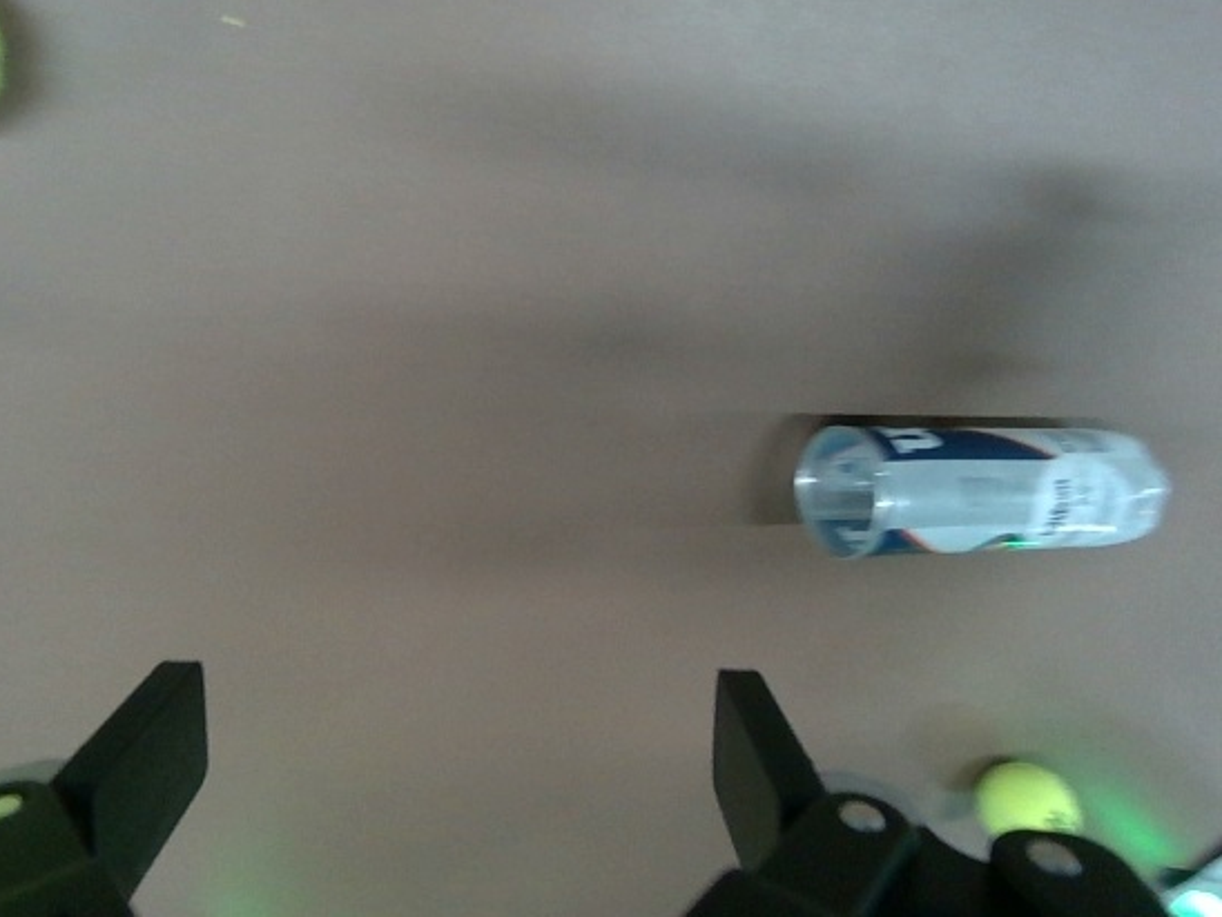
Input: 0.2 meters of clearance, enough for the can located at (881, 491)? (yes/no)
Output: Yes.
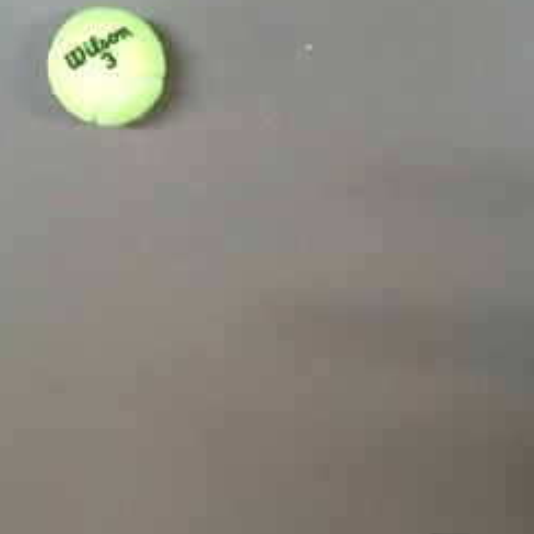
Input: 0.1 meters of clearance, enough for the tennis ball located at (104, 56)? (yes/no)
Output: Yes.
